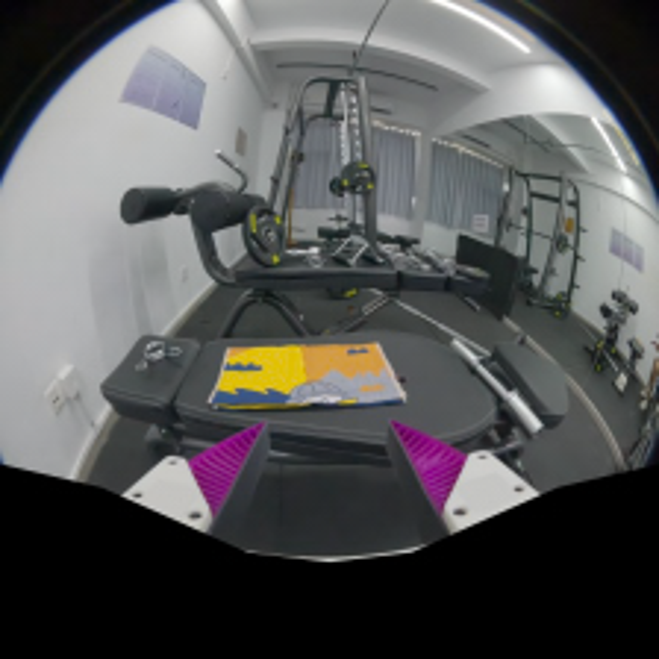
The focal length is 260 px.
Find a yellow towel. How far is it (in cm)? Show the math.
Pixel: (304, 372)
Edge pixels: (218, 378), (392, 373)
Apparent span = √((392 − 218)² + (378 − 373)²) = 174 px
True span ≈ 35.9 cm
Distance = focal length × true span ÷ apparent span = 260 × 35.9 ÷ 174 = 53.6 cm
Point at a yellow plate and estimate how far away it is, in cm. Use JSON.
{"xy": [260, 228], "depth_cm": 91.9}
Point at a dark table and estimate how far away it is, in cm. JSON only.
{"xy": [177, 398], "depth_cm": 42.7}
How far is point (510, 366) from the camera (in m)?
0.613
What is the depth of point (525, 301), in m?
3.065
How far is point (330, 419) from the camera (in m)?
0.427
